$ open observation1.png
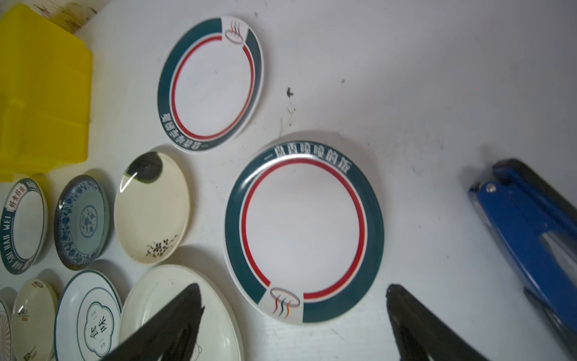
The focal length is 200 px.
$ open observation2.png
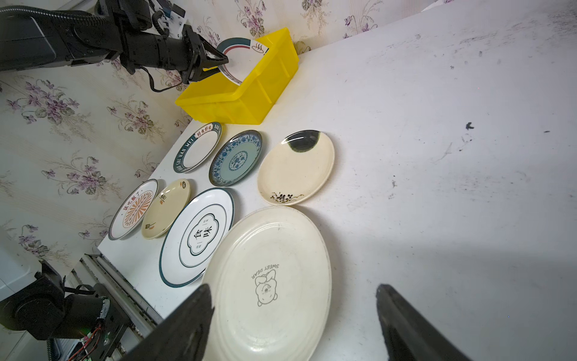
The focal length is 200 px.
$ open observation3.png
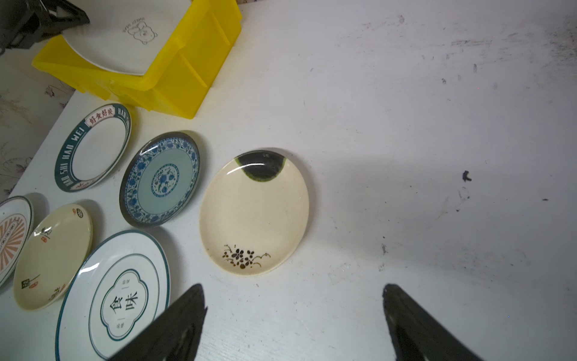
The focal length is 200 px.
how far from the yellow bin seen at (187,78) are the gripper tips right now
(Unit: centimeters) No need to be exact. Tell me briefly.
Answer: Something like 35 cm.
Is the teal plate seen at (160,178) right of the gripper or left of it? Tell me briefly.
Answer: Left, no doubt.
